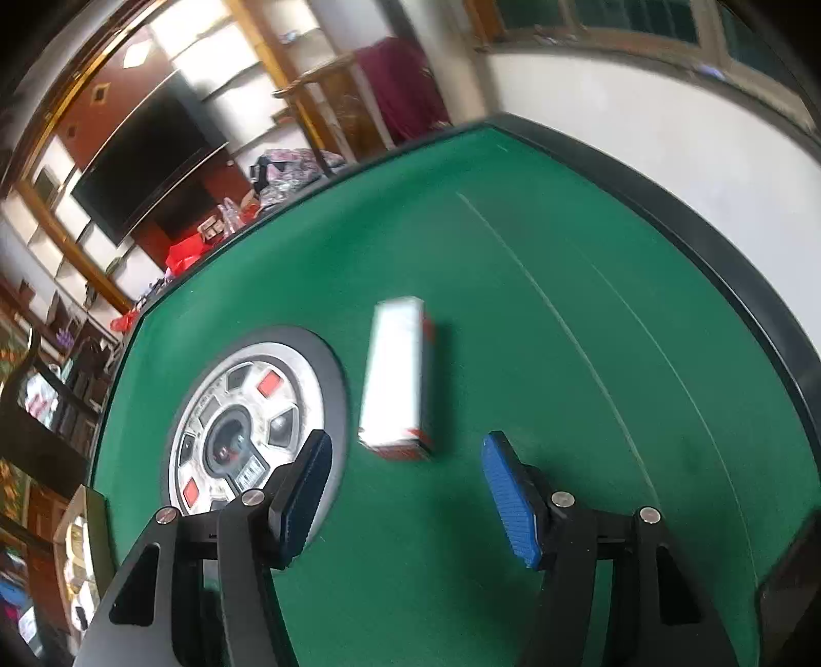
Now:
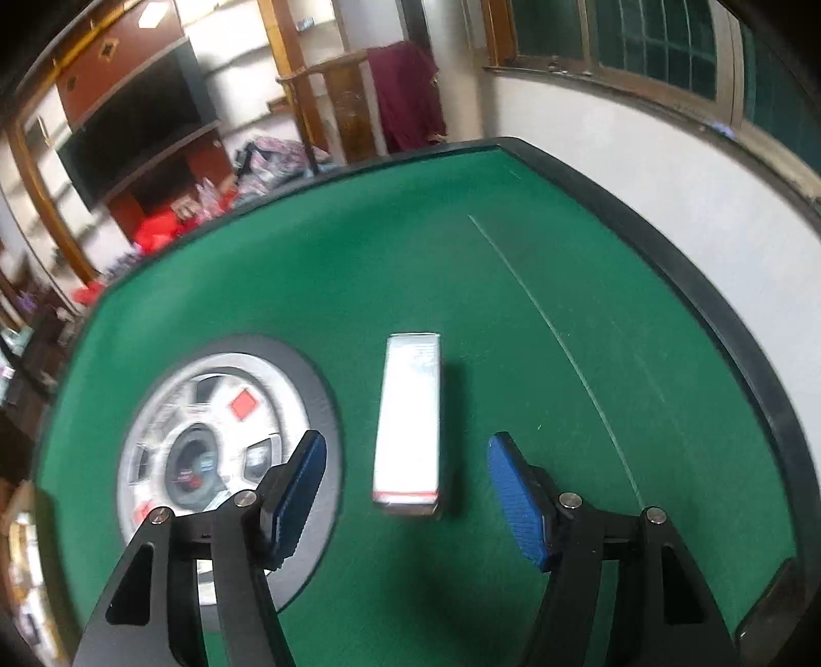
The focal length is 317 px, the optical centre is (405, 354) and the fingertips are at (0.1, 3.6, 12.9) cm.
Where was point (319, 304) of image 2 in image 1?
[330, 293]
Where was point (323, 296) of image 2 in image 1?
[333, 285]
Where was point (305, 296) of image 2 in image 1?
[318, 288]
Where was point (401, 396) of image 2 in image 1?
[389, 356]
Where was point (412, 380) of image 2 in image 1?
[398, 340]
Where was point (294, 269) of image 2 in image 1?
[308, 267]
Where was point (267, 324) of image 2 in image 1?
[286, 316]
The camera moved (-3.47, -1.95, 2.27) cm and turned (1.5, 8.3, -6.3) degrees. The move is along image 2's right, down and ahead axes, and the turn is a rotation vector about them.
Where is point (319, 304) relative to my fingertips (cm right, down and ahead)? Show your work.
Same point in image 1: (330, 293)
Lens distortion: small
Without the rotation = (330, 293) rotated by (-1.5, -8.3, 6.3) degrees = (287, 288)
Shift in x = 287 - 319 = -32 px
Pixels from centre = 287 - 405 = -118 px
Depth = (focal length × move right - pixels from centre × move ahead) / shift = (317 × (-3.47) - (-118) × 2.27) / (-32) = (-1099.99 - (-267.86)) / (-32) = -832.13 / (-32) = 26.0 cm
Right of the camera ≈ -7.3 cm
Down from the camera ≈ -4.3 cm
From the fingertips = (right, down, depth) - fingertips = (-7.3, -4.3, 26.0) - (0.1, 3.6, 12.9) = (-7.4, -7.9, 13.1) cm
Between the fingers? no
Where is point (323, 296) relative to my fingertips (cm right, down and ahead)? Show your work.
Same point in image 1: (333, 285)
Lens distortion: small
Without the rotation = (333, 285) rotated by (-1.5, -8.3, 6.3) degrees = (291, 281)
Shift in x = 291 - 323 = -32 px
Pixels from centre = 291 - 405 = -114 px
Depth = (focal length × move right - pixels from centre × move ahead) / shift = (317 × (-3.47) - (-114) × 2.27) / (-32) = (-1099.99 - (-258.78)) / (-32) = -841.21 / (-32) = 26.3 cm
Right of the camera ≈ -7.0 cm
Down from the camera ≈ -5.0 cm
From the fingertips = (right, down, depth) - fingertips = (-7.0, -5.0, 26.3) - (0.1, 3.6, 12.9) = (-7.1, -8.6, 13.4) cm
Between the fingers? no
